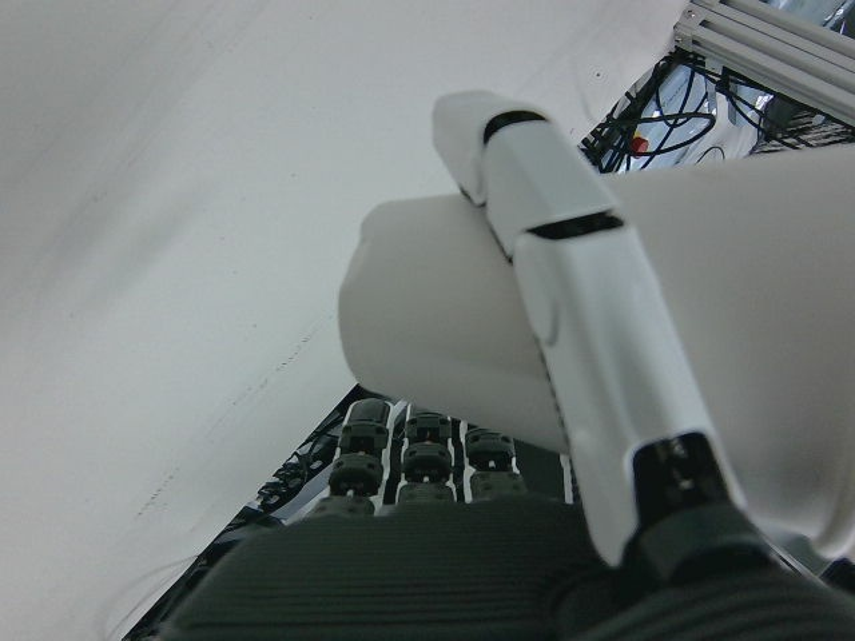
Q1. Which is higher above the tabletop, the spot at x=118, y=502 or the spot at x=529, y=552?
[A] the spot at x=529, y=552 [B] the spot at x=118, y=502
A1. [A]

